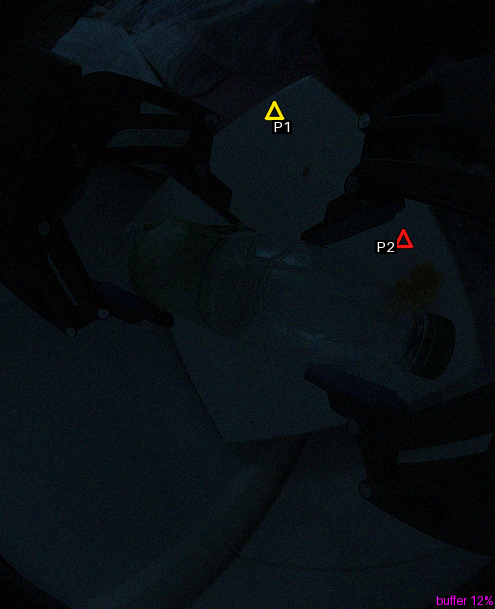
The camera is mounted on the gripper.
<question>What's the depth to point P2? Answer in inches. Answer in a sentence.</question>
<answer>In this image, the depth of point P2 is roughly 8 inches.</answer>
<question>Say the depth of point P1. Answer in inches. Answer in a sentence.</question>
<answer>From where the picture was taken, point P1 is about 9 inches away.</answer>
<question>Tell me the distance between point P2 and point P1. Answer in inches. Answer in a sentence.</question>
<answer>The actual distance between point P2 and point P1 is close to 9 inches.</answer>
